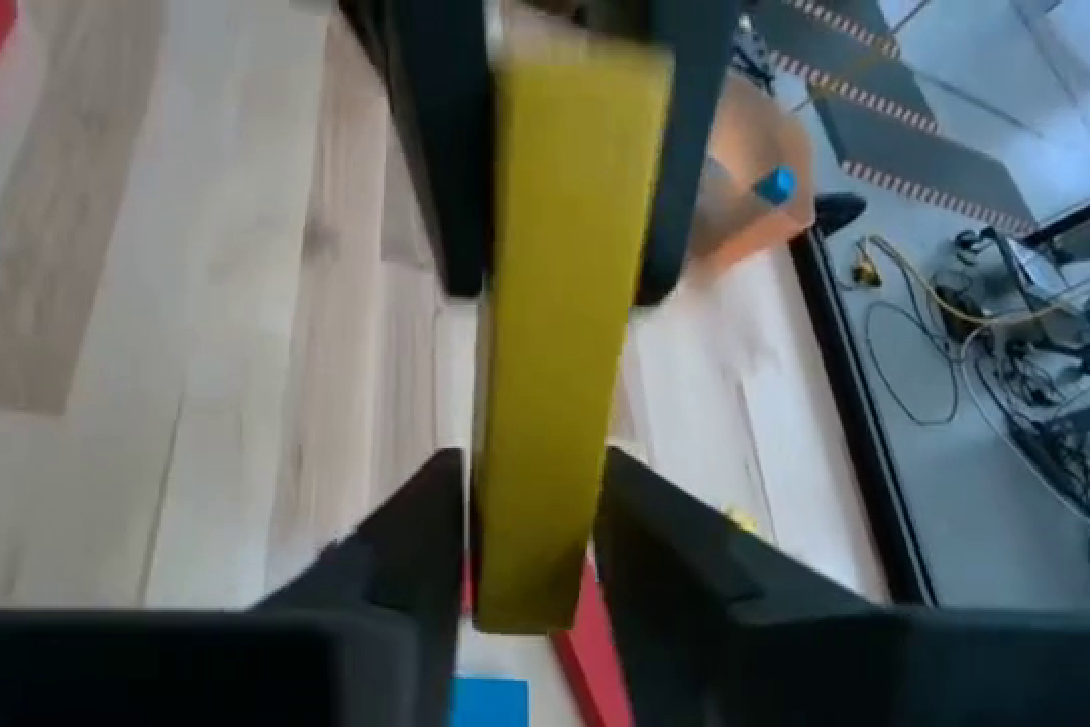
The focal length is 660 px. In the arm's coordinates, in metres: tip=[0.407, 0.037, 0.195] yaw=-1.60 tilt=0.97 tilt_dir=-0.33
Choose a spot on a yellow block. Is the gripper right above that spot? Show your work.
Yellow block: pixel (556, 305)
Spot straight below the gripper: (289, 645)
Offset right in the picture ≈ -0.020 m, ignoring height (the point only appears right of the landing spot because of the viewpoint)
Offset up in the picture ≈ 0.000 m
Picture right, in the arm's axes = (cos(yaw), sin(yaw)) = (cos(-1.60), sin(-1.60)) = (-0.029, -1.000)
Picture up, in the arm's axes = (-sin(yaw), cos(yaw)) = (1.000, -0.029)
Move = offset right · picture right + offset up · picture up = -0.020 · (-0.029, -1.000) + 0.000 · (1.000, -0.029) = (0.001, 0.020) m
Target = tip + move = (0.407, 0.037) + (0.001, 0.020) = (0.408, 0.057) m
Length of the move = √(0.001² + 0.020²) = 0.02002 m
Lined up (within 0.02 m)? 0.02002 ≥ 0.02, so no
